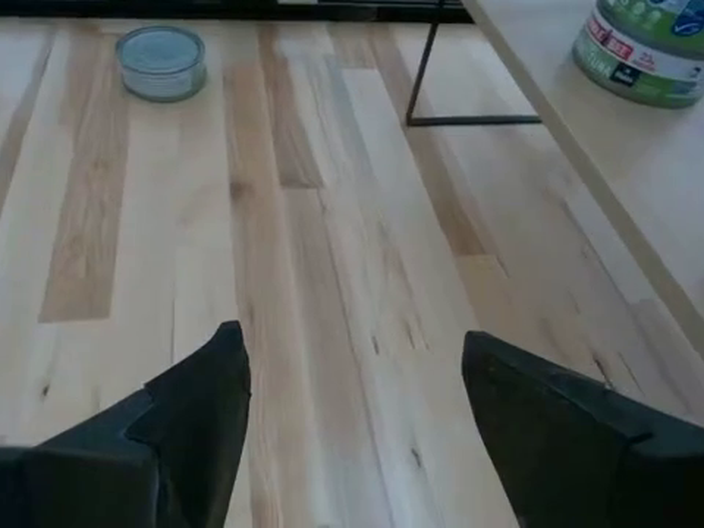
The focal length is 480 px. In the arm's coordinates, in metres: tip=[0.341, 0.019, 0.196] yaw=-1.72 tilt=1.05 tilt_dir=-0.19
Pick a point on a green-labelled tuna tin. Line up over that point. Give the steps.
Green-labelled tuna tin: pixel (660, 79)
Going straight down, the gripper lands: below the picture
Error right in the picture ≈ 0.186 m
Error up in the picture ≈ 0.198 m
Picture right, in the arm's axes = (cos(yaw), sin(yaw)) = (cos(-1.72), sin(-1.72)) = (-0.149, -0.989)
Picture up, in the arm's axes = (-sin(yaw), cos(yaw)) = (0.989, -0.149)
Move = error right × picture right + error up × picture up = 0.186 × (-0.149, -0.989) + 0.198 × (0.989, -0.149) = (0.168, -0.213) m
Goal = tip + move = (0.341, 0.019) + (0.168, -0.213) = (0.509, -0.194) m
Distance to move = √(0.168² + (-0.213)²) = 0.271 m
Lined up before the move (within 0.02 m)? 0.271 ≥ 0.02, so no
